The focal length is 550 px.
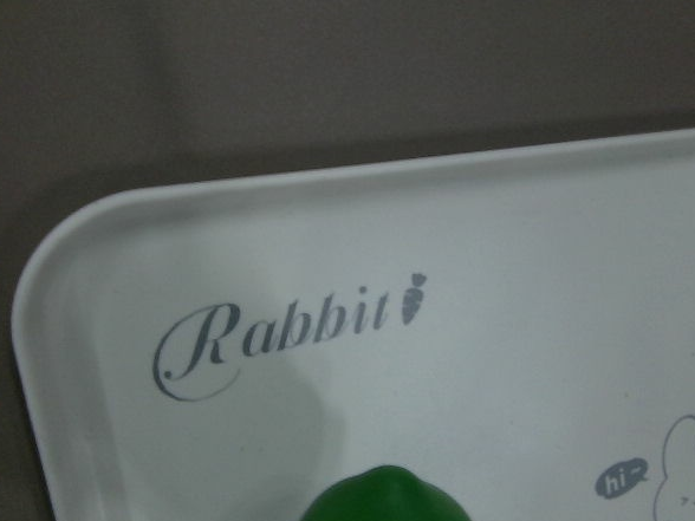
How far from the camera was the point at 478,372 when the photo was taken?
196mm

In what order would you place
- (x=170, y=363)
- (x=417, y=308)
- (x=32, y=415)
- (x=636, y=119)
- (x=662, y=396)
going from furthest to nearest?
(x=662, y=396)
(x=636, y=119)
(x=417, y=308)
(x=170, y=363)
(x=32, y=415)

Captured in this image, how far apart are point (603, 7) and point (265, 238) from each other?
141 mm

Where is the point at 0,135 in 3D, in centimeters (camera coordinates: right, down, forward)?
(-8.6, -3.1, 13.5)

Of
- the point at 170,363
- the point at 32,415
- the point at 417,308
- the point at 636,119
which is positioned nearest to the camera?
the point at 32,415

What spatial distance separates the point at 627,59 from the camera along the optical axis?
0.198 meters

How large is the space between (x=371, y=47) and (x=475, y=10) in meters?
0.038

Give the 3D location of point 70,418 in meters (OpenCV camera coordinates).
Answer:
(-0.075, 0.043, 0.147)

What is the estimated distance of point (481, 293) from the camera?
0.625 ft

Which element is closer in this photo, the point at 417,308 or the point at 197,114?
the point at 197,114

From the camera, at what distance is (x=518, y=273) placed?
7.67 inches

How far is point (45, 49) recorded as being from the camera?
0.135 metres

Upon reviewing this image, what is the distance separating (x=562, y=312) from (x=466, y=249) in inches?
1.95

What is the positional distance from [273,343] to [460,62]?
0.106 m

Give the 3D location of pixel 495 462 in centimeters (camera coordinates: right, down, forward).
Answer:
(5.6, 7.6, 20.5)

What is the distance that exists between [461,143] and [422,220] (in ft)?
0.093

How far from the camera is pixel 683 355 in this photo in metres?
0.232

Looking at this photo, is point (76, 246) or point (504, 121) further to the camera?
point (504, 121)

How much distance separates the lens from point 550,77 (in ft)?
0.616

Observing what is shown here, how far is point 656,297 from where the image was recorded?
22.1cm

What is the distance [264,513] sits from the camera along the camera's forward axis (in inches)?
6.87

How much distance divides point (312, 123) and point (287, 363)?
0.073 m

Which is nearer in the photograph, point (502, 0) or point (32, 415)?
point (32, 415)
